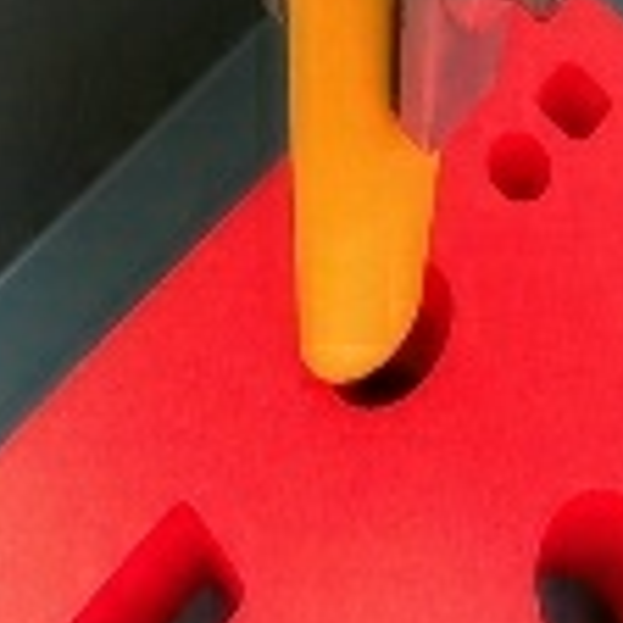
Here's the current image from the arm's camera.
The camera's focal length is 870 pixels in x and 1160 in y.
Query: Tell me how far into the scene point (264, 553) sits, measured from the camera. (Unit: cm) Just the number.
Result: 20
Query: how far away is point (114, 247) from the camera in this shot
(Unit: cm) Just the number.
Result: 29
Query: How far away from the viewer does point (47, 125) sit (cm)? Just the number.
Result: 28
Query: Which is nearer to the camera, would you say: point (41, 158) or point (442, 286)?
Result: point (442, 286)
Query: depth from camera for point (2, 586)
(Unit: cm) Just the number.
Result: 20
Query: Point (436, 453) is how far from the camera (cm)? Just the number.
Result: 21
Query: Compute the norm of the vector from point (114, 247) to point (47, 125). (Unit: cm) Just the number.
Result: 4
